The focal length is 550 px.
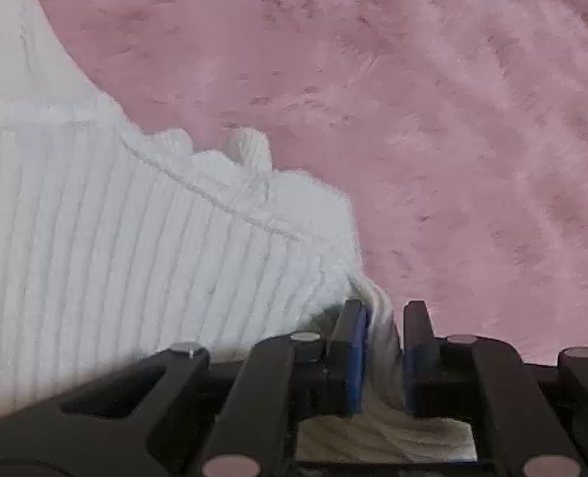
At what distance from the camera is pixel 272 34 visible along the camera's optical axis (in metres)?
0.238

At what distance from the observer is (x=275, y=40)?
239mm

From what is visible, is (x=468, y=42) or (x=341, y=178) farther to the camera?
(x=468, y=42)

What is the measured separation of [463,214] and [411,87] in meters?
0.073

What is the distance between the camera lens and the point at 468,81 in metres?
0.302

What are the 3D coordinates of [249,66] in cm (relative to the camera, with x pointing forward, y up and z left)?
(22.5, 7.2, 2.0)

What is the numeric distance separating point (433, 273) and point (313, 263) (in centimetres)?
9.3

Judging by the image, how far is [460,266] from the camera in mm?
241

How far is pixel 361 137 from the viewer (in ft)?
0.795

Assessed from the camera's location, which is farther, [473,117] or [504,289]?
[473,117]

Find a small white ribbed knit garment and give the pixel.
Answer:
(33, 216)

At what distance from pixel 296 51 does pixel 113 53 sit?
88mm

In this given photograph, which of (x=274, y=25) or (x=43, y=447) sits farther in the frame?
(x=274, y=25)

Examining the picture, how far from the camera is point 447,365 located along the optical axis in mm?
101

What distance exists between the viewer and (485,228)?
0.855 ft

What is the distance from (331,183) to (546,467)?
17.1 centimetres

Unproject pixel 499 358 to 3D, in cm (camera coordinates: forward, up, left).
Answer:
(9.5, -2.3, -3.7)

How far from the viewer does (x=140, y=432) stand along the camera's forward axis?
0.253ft
